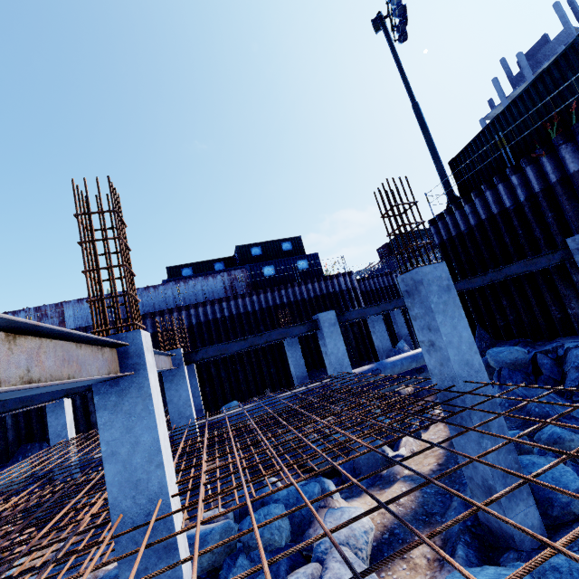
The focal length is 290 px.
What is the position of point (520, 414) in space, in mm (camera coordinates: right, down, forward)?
(6048, 3278, 7574)

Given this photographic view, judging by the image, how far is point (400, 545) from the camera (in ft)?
18.1

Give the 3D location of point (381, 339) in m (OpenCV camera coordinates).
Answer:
(4.95, 2.70, 15.59)

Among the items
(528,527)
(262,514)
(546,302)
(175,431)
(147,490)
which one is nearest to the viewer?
(147,490)

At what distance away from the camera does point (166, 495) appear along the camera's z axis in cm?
333

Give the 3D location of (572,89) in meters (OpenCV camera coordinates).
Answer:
(8.85, -6.27, 9.06)

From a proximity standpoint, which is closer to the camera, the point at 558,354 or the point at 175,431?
the point at 175,431

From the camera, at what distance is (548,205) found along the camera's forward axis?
9312 millimetres

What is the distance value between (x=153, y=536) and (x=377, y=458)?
765 cm

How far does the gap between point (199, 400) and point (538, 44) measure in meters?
70.9

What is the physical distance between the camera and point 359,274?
130ft

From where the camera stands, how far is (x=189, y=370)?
1287cm

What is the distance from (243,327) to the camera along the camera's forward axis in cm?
1858

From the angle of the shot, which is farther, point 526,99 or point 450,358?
point 526,99

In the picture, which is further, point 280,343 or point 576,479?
point 280,343

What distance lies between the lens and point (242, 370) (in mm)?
17984

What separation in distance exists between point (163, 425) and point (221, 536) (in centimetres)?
359

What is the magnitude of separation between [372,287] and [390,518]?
2143 centimetres

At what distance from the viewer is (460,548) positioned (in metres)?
4.55

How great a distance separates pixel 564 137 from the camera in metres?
8.64

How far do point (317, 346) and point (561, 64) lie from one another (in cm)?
1651

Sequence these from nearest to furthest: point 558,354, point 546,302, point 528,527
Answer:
point 528,527, point 558,354, point 546,302

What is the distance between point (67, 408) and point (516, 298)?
17941 millimetres
